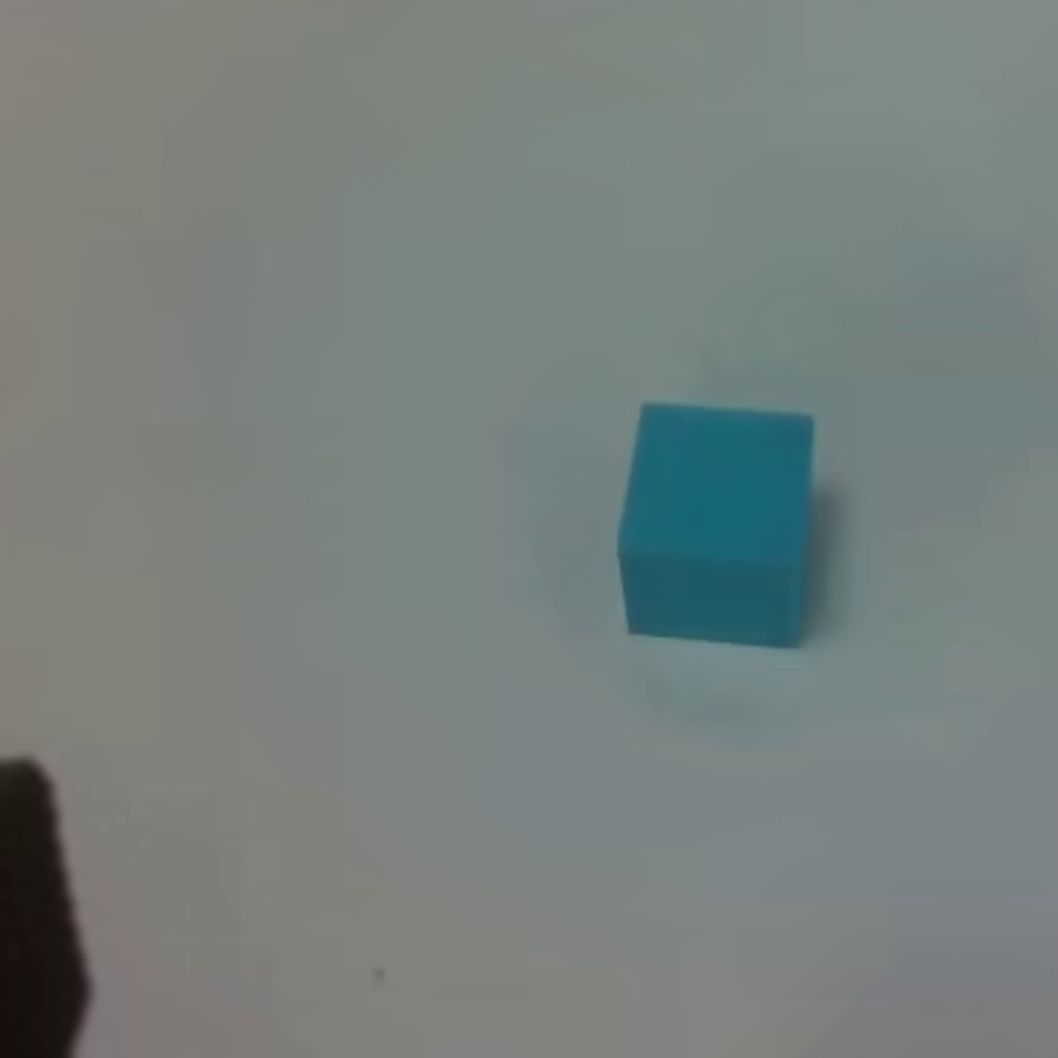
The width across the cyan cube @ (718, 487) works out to 4.4 cm.
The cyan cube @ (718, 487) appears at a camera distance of 40.1 cm.
